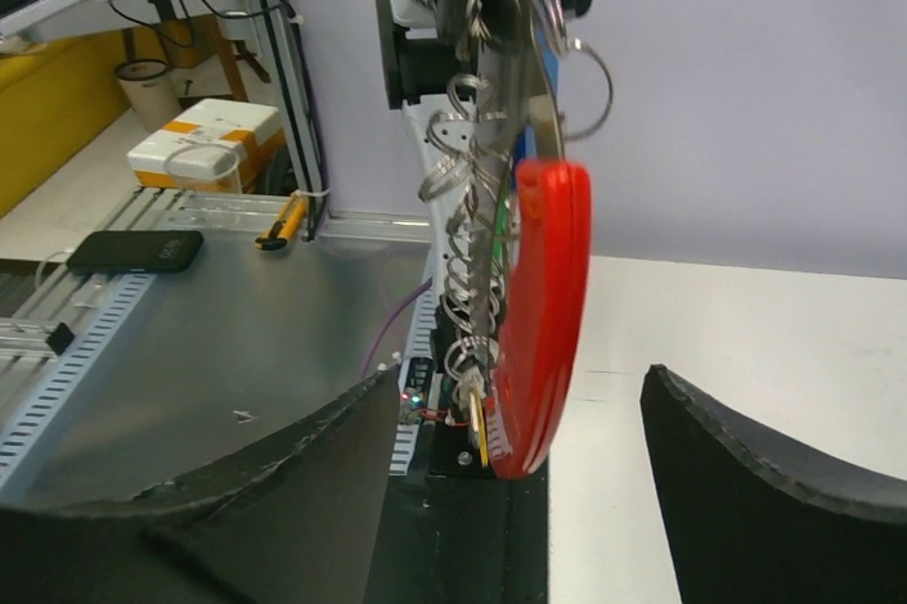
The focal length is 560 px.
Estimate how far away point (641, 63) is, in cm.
65.2
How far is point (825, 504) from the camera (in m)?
0.061
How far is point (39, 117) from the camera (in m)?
2.048
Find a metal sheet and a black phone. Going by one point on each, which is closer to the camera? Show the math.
Metal sheet: at (256, 334), depth ≈ 64.5 cm
Black phone: at (112, 251), depth ≈ 71.3 cm
Compare the depths: 64.5 < 71.3
Answer: metal sheet
